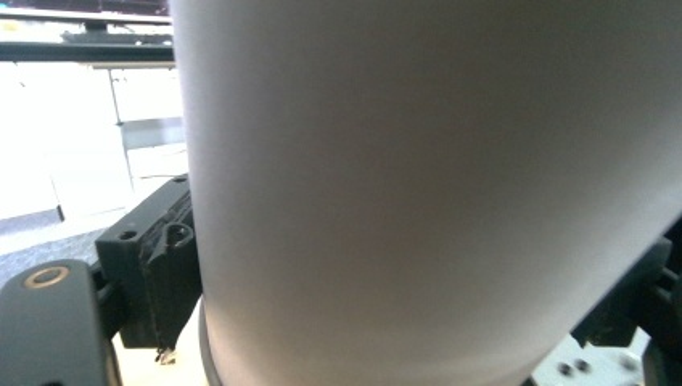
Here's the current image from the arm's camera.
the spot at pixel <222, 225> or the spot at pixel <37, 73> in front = the spot at pixel <222, 225>
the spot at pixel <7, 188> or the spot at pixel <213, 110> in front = the spot at pixel <213, 110>
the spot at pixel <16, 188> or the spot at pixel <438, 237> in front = the spot at pixel <438, 237>
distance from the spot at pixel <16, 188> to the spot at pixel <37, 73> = 17.6 inches
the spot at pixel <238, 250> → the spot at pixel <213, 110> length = 1.0 inches
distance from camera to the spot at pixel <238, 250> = 2.4 inches
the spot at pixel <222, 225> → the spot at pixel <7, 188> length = 69.0 inches
